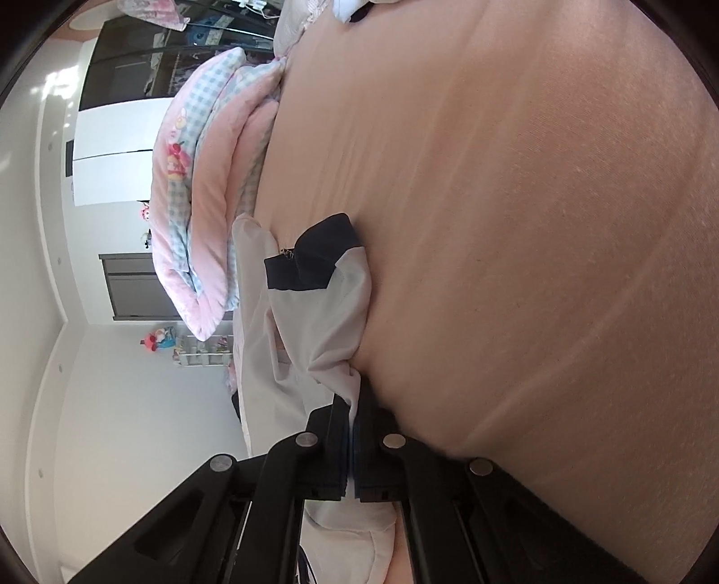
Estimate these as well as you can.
3D dist the spot at (460, 226) to the spot at (371, 529) (metres) = 0.12
the spot at (460, 226) vs the spot at (131, 356) farther = spot at (131, 356)
measured depth of the spot at (488, 390) (metres) = 0.07
viewer distance to the spot at (362, 115) (metres) = 0.13
depth of the spot at (384, 448) (metres) = 0.08
